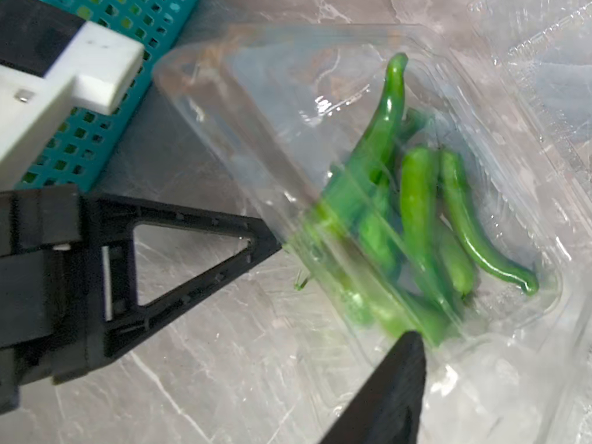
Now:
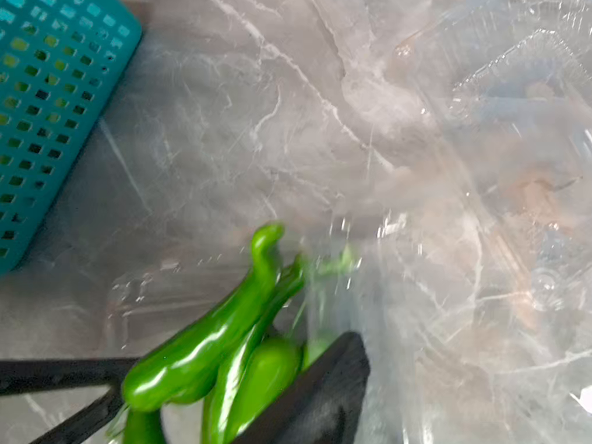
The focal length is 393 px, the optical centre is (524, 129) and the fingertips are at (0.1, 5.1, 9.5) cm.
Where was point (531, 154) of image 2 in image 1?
[587, 116]
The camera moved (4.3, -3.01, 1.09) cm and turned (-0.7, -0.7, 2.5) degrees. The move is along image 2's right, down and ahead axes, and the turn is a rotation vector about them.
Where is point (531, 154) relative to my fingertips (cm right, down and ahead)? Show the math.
Same point in image 1: (587, 116)
Lens distortion: small
With the camera's turn undone = (587, 116) rotated by (0.7, 0.7, -2.5) degrees = (591, 108)
Parallax in x = 591 - 531 = 60 px
Pixels from centre = 591 - 524 = 67 px
Depth = (focal length × move right - pixels from centre × move ahead) / parallax = (393 × 4.3 - 67 × 1.09) / 60 = (1689.9 - 73.03) / 60 = 1616.87 / 60 = 26.9 cm
Right of the camera = (x - centre x) × depth / focal length = (531 - 524) × 26.9 / 393 = 0.5 cm
Down from the camera = (y - centre y) × depth / focal length = (154 - 129) × 26.9 / 393 = 1.7 cm
Offset = (right, down, depth) - fingertips = (0.5, 1.7, 26.9) - (0.1, 5.1, 9.5) = (0.4, -3.4, 17.4) cm
Between the fingers? no
